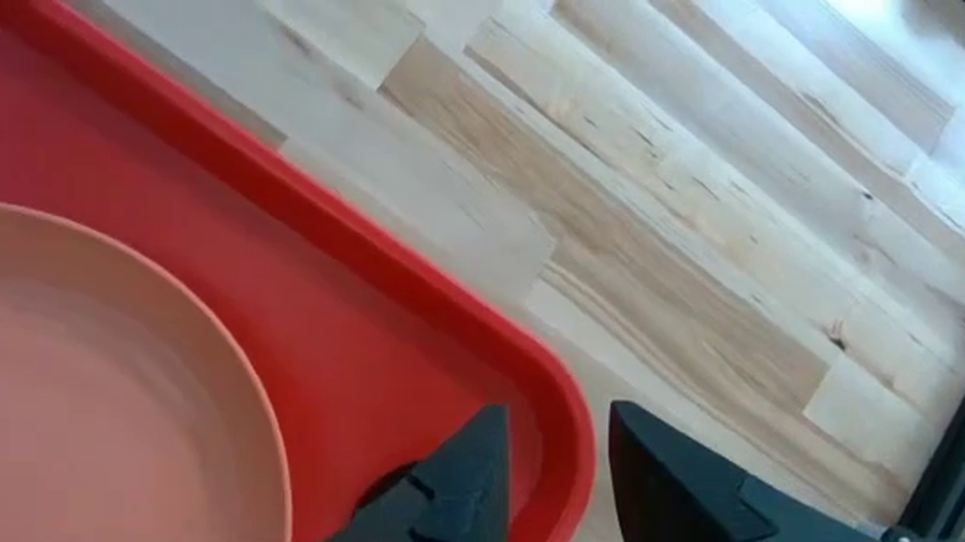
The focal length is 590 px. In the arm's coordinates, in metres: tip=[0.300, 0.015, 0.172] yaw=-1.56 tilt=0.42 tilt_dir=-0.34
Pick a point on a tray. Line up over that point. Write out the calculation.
Tray: pixel (63, 134)
Going straight down, the gripper lands at: (473, 376)
Error right in the image ≈ -0.186 m
Error up in the image ≈ 0.110 m
Image right, in the arm's axes = (cos(yaw), sin(yaw)) = (cos(-1.56), sin(-1.56)) = (0.011, -1.000)
Image up, in the arm's axes = (-sin(yaw), cos(yaw)) = (1.000, 0.011)
Move = error right × image right + error up × image up = -0.186 × (0.011, -1.000) + 0.110 × (1.000, 0.011) = (0.108, 0.187) m
Target = tip + move = (0.300, 0.015) + (0.108, 0.187) = (0.408, 0.202) m
Length of the move = √(0.108² + 0.187²) = 0.216 m
Lined up to begin with (within 0.02 m)? 0.216 ≥ 0.02, so no
